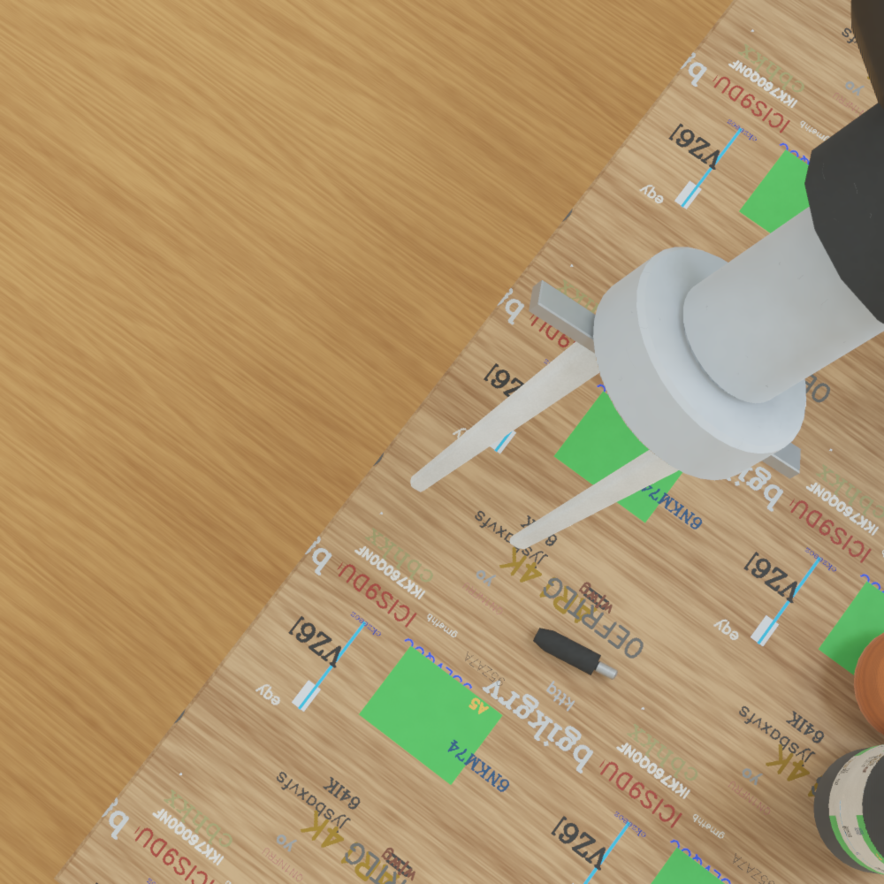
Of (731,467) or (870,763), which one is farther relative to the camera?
(870,763)

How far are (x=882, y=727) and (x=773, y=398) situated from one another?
0.940 feet

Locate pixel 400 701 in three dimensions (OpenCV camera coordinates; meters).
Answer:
(-0.020, 0.128, 0.905)

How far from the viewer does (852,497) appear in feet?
3.022

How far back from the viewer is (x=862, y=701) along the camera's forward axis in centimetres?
86.7

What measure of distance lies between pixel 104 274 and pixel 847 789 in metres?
1.019

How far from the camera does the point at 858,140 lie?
21.71 inches

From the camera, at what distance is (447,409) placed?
36.78 inches

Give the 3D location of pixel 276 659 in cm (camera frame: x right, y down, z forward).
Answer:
(-8.2, 10.8, 91.0)

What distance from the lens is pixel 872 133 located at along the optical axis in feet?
1.794

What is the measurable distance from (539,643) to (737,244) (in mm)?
233

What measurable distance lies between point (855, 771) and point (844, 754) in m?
0.081

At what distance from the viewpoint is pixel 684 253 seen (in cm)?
64.1

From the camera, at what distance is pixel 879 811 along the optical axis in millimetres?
752

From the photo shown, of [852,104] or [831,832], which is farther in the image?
[852,104]

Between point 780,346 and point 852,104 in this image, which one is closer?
point 780,346

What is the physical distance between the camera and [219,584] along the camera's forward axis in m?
1.598
